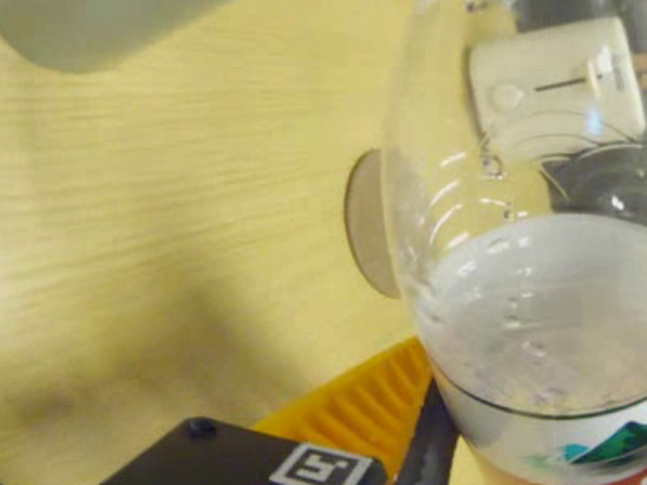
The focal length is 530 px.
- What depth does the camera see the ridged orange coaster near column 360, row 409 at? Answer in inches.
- 4.5 in
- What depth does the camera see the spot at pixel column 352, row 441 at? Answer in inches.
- 4.1 in
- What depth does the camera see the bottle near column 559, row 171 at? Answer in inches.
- 2.6 in
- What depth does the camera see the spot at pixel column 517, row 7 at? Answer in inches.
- 2.4 in
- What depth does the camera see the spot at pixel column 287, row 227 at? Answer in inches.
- 11.7 in
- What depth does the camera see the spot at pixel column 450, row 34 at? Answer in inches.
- 2.8 in
